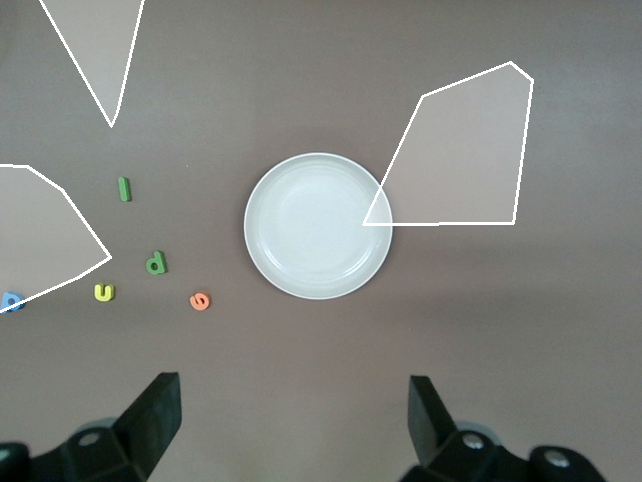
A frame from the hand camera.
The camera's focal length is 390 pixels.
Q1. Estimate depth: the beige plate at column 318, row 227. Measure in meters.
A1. 0.539 metres from the camera.

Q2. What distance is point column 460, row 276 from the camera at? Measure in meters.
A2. Maybe 0.559 metres.

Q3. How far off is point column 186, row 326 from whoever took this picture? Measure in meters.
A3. 0.571 metres or so.

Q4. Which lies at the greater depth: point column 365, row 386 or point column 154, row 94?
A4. That's point column 365, row 386.

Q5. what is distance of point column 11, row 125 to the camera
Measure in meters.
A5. Estimated at 0.513 metres.

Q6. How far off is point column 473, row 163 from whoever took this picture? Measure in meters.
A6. About 0.528 metres.

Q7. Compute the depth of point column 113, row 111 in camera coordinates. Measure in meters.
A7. 0.510 metres, roughly.

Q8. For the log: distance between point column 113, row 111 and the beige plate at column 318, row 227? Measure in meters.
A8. Close to 0.312 metres.

